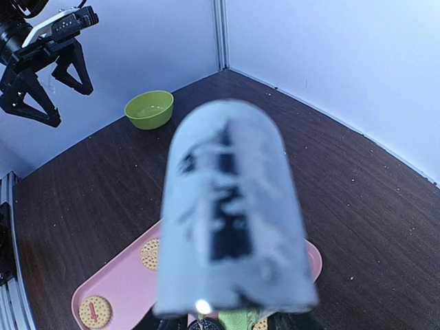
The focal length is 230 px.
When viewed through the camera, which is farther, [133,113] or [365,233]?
[133,113]

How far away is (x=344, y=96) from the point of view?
18.43 inches

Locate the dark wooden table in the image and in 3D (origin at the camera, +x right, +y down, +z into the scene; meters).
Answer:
[357,206], at (0.221, 0.071, 0.336)

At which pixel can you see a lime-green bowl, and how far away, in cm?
(149, 108), 52.9 cm

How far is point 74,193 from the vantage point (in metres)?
0.388

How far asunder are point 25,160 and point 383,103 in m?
0.862

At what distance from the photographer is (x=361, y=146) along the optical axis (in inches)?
16.86

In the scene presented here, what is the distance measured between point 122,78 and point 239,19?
36.4 cm

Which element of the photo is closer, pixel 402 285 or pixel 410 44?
pixel 402 285

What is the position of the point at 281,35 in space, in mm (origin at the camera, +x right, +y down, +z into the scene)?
(144, -321, 514)

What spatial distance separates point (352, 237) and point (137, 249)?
1.040ft

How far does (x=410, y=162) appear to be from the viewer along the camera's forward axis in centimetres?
39.0

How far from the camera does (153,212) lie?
0.355 metres

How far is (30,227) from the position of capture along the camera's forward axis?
1.091 feet

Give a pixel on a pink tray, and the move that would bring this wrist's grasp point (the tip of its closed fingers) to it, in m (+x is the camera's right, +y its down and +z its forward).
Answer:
[120, 283], offset (-0.144, 0.112, 0.180)

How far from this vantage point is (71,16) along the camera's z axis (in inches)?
6.95

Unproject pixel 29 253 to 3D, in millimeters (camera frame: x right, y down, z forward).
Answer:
(-349, 163, 295)

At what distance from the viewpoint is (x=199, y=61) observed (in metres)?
0.678

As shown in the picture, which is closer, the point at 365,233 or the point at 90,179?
the point at 365,233

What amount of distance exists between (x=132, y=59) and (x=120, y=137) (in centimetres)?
21.8
